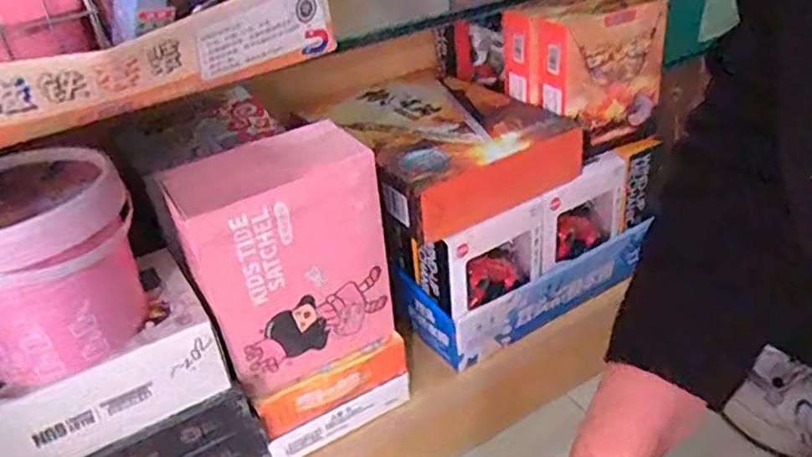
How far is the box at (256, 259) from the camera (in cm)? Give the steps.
Edge pixels: (243, 144), (324, 368)
Physical size ~ 19.0 cm
Size in the image = sqrt((324 - 243)**2 + (368 - 144)**2) = 238 px
Focal length ~ 650 px
Depth = focal length * physical size / size in the image = 650 * 19.0 / 238 = 51.9 cm
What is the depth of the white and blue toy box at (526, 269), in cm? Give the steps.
Edge pixels: (403, 312), (646, 213)
Physical size ~ 27.3 cm
Size in the image = sqrt((646 - 403)**2 + (312 - 213)**2) = 262 px
Depth = focal length * physical size / size in the image = 650 * 27.3 / 262 = 67.7 cm
